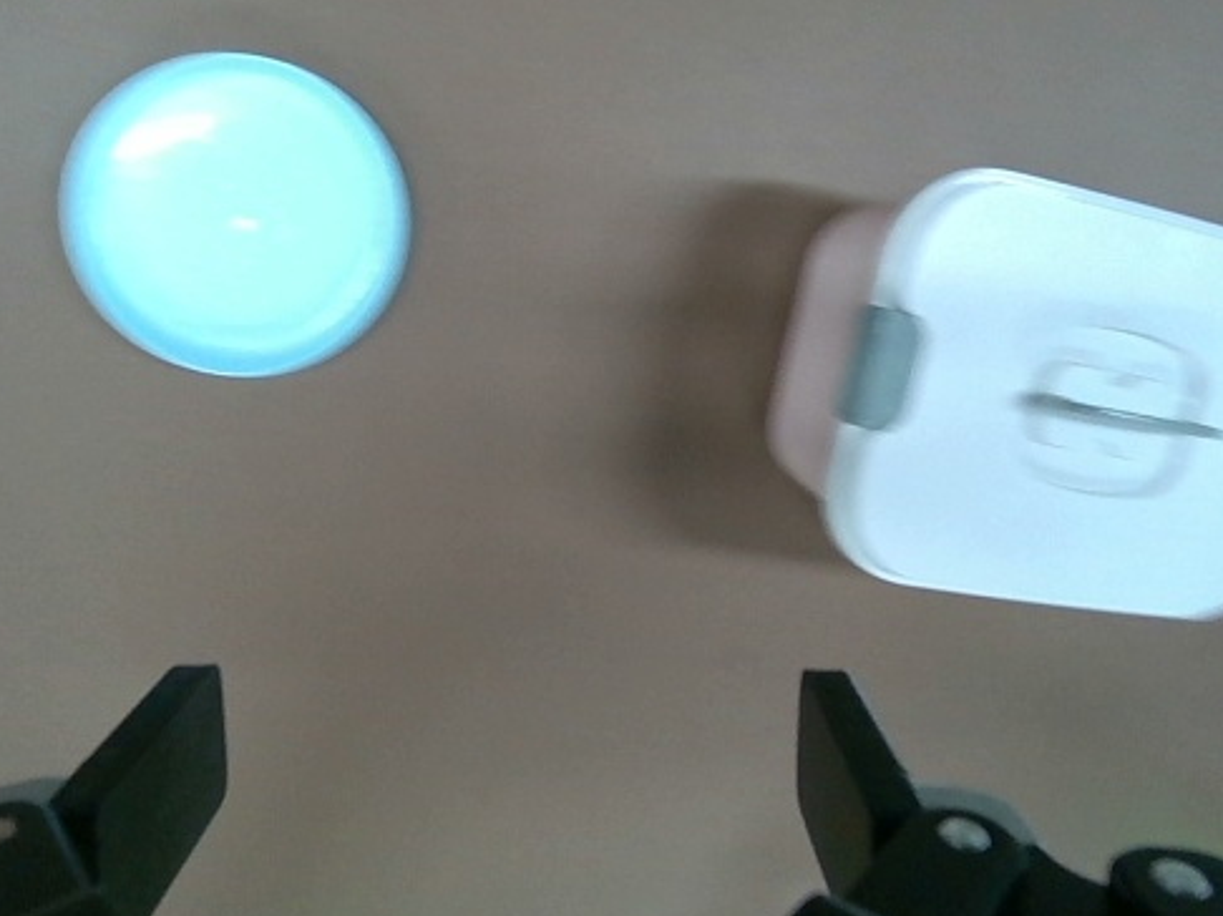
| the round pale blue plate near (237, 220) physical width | 19.3 cm. |
